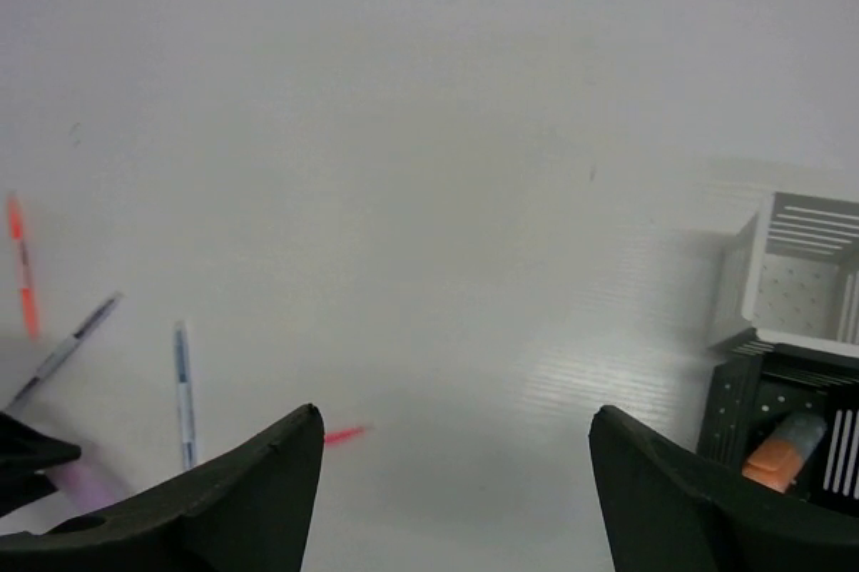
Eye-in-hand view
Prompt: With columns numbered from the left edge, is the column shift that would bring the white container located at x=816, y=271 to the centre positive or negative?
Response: negative

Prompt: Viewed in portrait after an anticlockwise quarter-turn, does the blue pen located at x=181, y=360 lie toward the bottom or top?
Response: bottom

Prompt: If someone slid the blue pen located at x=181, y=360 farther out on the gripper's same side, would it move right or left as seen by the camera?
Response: left

